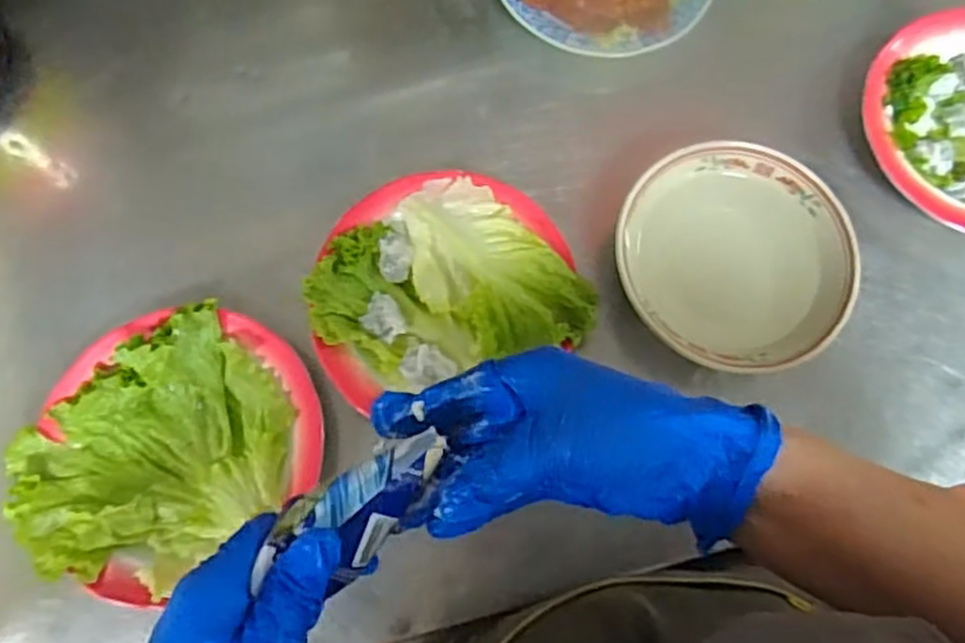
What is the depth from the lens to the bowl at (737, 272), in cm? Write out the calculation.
Edges: (615, 262), (861, 262)
Real size across the view ≈ 16.2 cm
Size in pixels = 861 - 615 = 246 px
Focal length ≈ 750 px
Distance from the camera = focal length × real size / size in pixels = 750 × 16.2 / 246 = 49.4 cm
